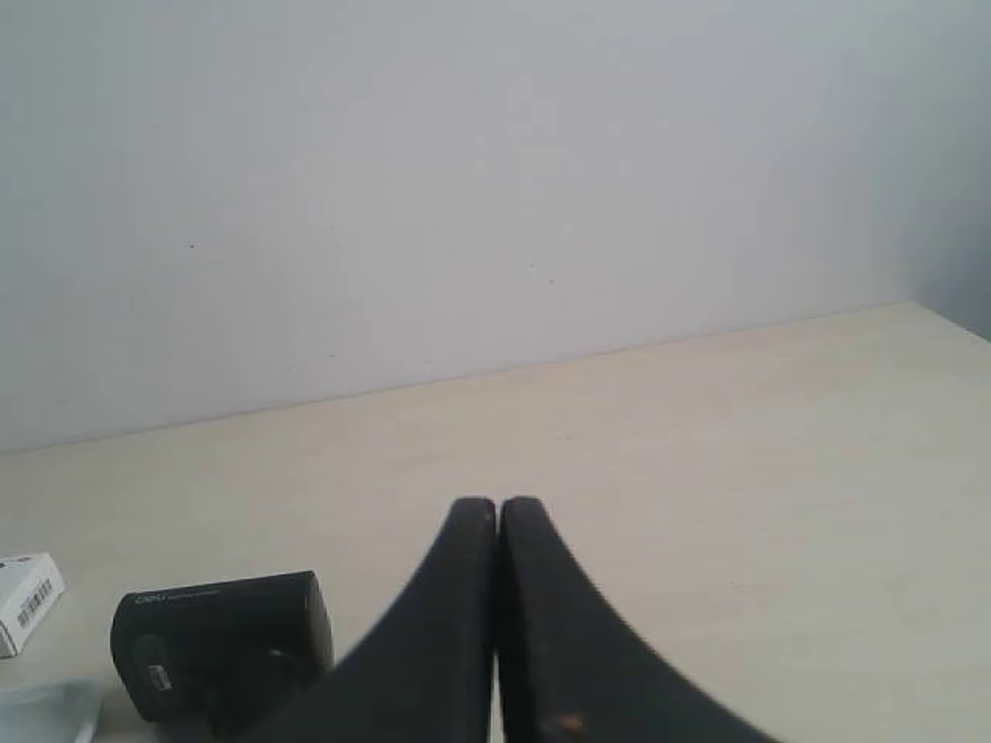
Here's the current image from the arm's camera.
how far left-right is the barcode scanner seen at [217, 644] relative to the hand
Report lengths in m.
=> 0.13 left
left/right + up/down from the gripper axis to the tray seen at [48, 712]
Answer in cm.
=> 24 left / 26 down
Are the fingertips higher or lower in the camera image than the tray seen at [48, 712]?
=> Higher.
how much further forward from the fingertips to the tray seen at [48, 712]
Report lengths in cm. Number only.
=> 22
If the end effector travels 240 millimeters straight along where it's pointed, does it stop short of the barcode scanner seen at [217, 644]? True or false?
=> False.
